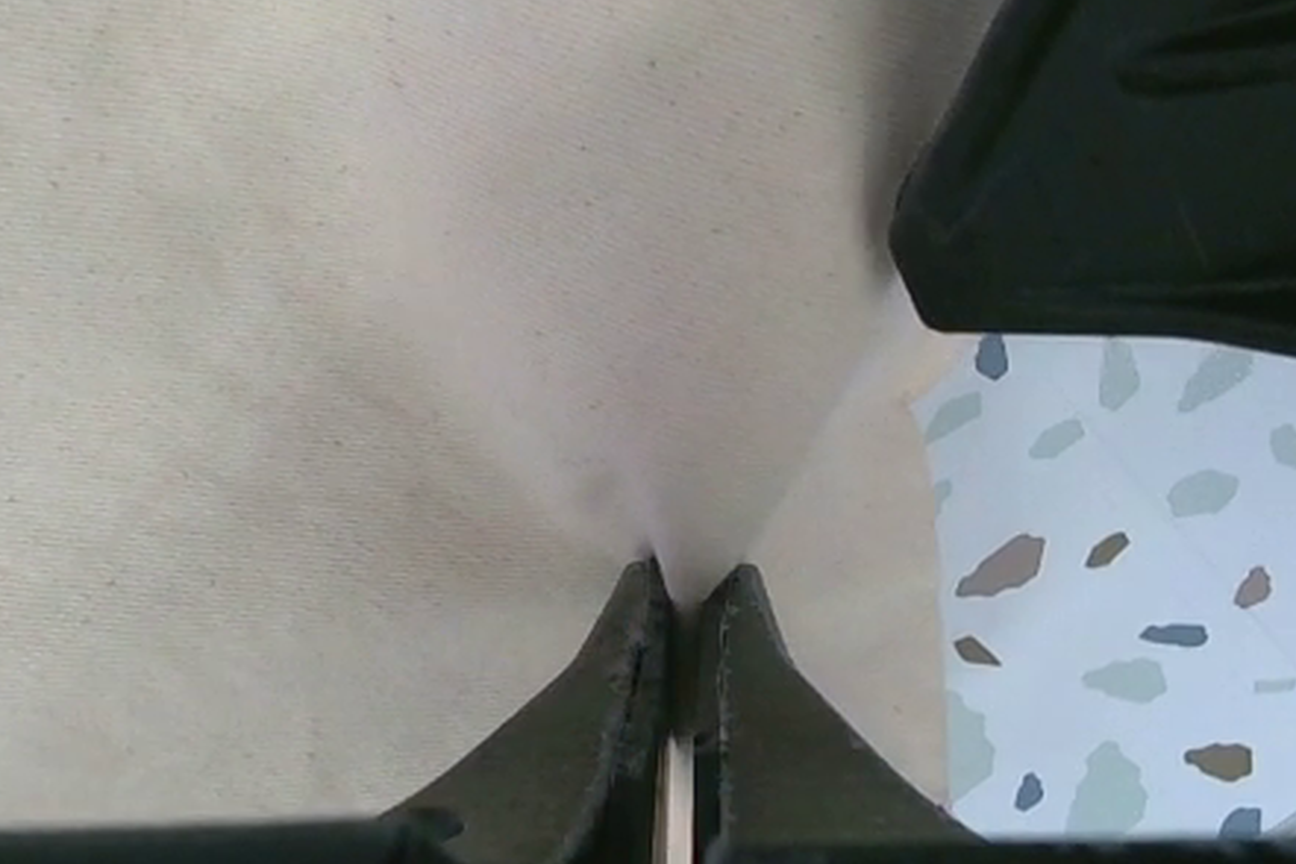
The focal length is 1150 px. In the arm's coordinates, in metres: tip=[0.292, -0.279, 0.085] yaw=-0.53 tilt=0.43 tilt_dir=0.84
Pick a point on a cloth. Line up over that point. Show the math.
Cloth: at (336, 201)
Going straight down, the gripper lands at: (680, 358)
Error right in the image ≈ -0.041 m
Error up in the image ≈ 0.048 m
Image right, in the arm's axes = (cos(yaw), sin(yaw)) = (cos(-0.53), sin(-0.53)) = (0.863, -0.506)
Image up, in the arm's axes = (-sin(yaw), cos(yaw)) = (0.506, 0.863)
Move = error right × image right + error up × image up = -0.041 × (0.863, -0.506) + 0.048 × (0.506, 0.863) = (-0.011, 0.062) m
Target = tip + move = (0.292, -0.279) + (-0.011, 0.062) = (0.281, -0.217) m
Length of the move = √((-0.011)² + 0.062²) = 0.063 m
Lined up before the move (within 0.02 m)? 0.063 ≥ 0.02, so no
